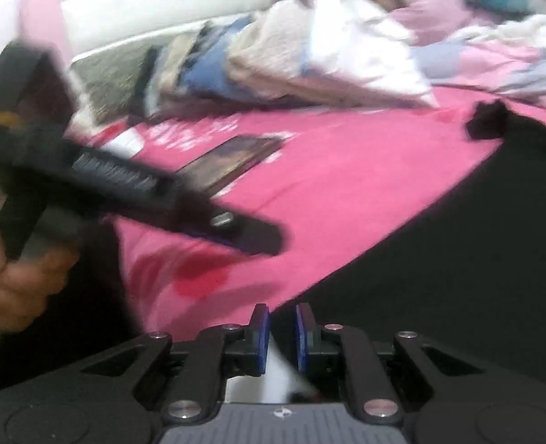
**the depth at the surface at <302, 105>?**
About 571 mm.

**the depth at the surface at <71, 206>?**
About 152 mm.

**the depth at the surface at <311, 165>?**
About 336 mm.

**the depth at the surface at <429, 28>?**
About 738 mm.

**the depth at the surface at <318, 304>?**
About 182 mm.

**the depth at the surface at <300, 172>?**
About 326 mm.

